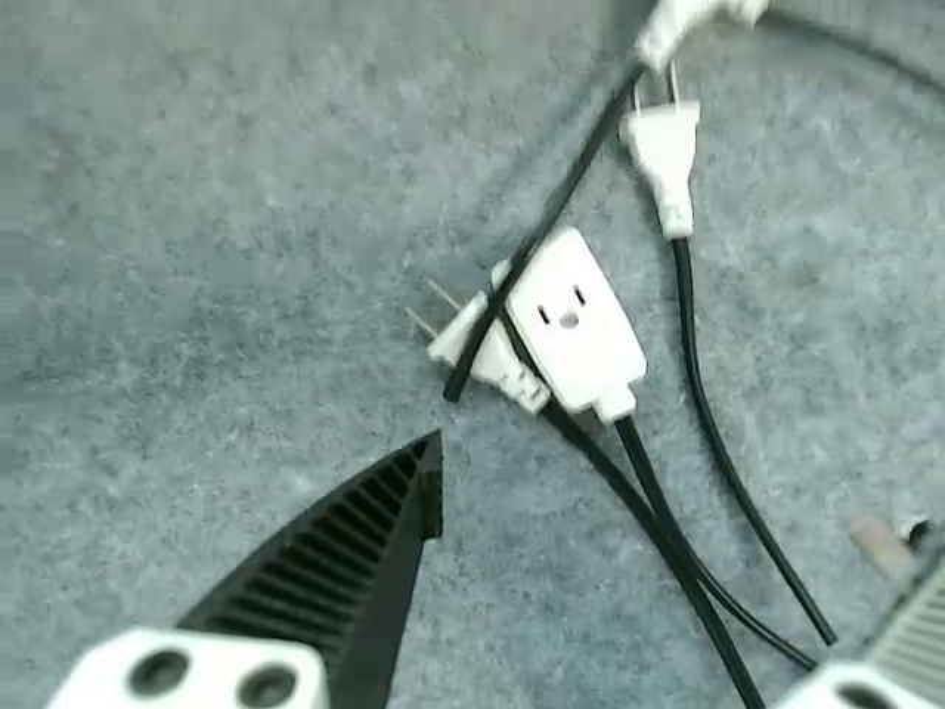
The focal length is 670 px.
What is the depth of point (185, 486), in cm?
21.8
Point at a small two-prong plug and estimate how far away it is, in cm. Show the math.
Location: (657, 133)
Edge pixels: (628, 148), (694, 151)
Span in pixels = √((694 - 628)² + (151 - 148)²) = 66 px
Real span ≈ 2.0 cm
Depth = focal length × real span / span in pixels = 670 × 2.0 / 66 = 20.3 cm
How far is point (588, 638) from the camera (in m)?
0.208
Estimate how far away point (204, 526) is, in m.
0.216
